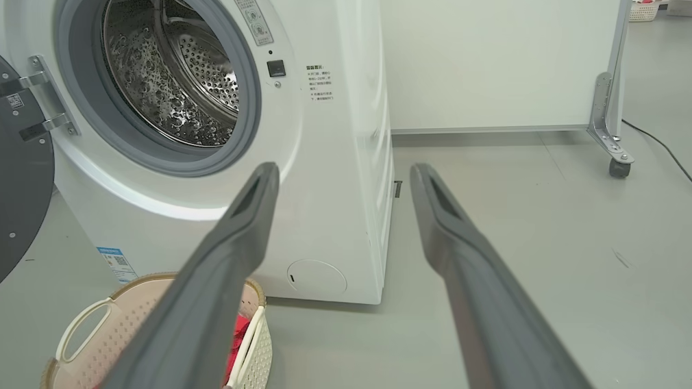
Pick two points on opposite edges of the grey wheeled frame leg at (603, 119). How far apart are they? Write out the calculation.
Real size ≈ 27.0 cm
Edge pixels: (595, 85), (618, 177)
Apparent size = √((618 − 595)² + (177 − 85)²) = 95 px
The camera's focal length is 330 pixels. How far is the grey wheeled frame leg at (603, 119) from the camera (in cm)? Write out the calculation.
Depth = focal length × real size ÷ apparent size = 330 × 27.0 ÷ 95 = 93.8 cm
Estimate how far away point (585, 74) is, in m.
0.92
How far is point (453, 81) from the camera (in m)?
1.02
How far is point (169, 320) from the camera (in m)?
0.06
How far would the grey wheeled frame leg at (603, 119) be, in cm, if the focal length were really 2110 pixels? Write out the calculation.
Depth = focal length × real size ÷ apparent size = 2110 × 27.0 ÷ 95 = 599.7 cm
